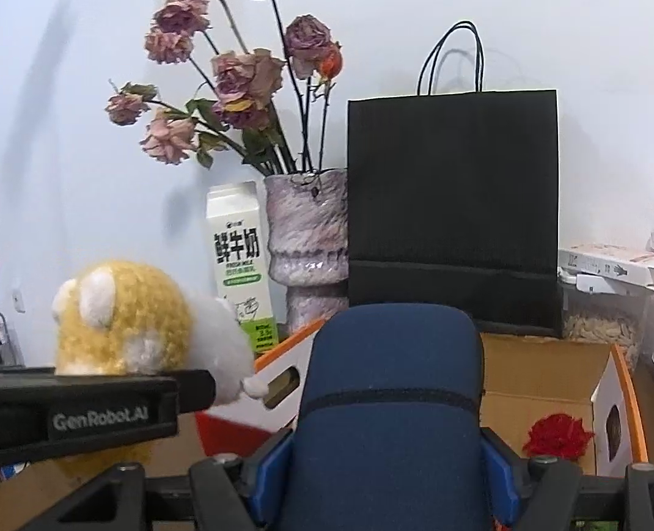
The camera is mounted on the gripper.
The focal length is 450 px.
Question: For the yarn flower located at (559, 435) and the open box located at (544, 379), whose distance to the camera is larger?
A. the yarn flower B. the open box
Answer: B.

Question: I'd like to know the distance between the yarn flower located at (559, 435) and the open box located at (544, 379).
A. 47 millimeters B. 73 millimeters C. 111 millimeters
Answer: C.

Question: From the camera, how far is the point at (348, 217)?
A. 571 millimeters B. 1169 millimeters
Answer: A.

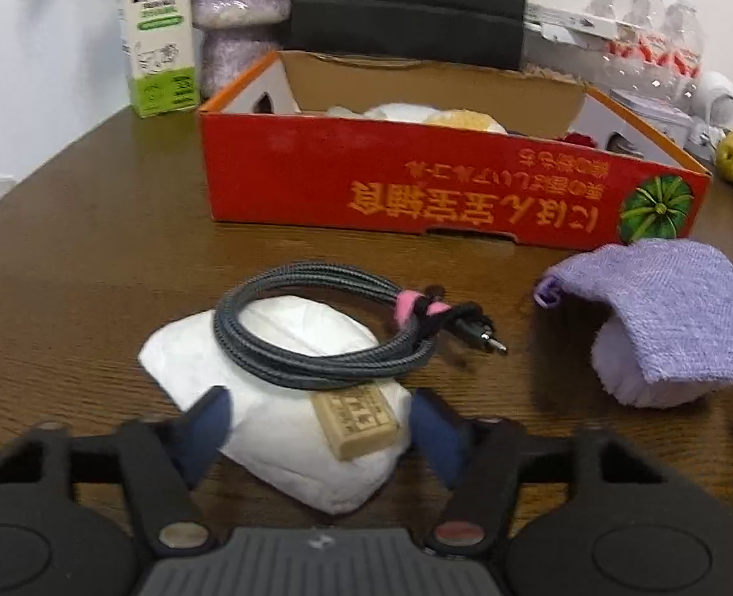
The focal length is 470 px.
Question: For the white folded cloth located at (288, 430) and the point at (476, 119), whose distance to the camera is larger?
A. the point at (476, 119) B. the white folded cloth located at (288, 430)
Answer: A.

Question: I'd like to know the distance between the tan eraser located at (357, 420) and the white folded cloth located at (288, 430).
A. 14 millimeters B. 25 millimeters
Answer: B.

Question: From the camera, how far is the tan eraser located at (357, 420)?
A. 153 millimeters B. 82 millimeters C. 288 millimeters
Answer: A.

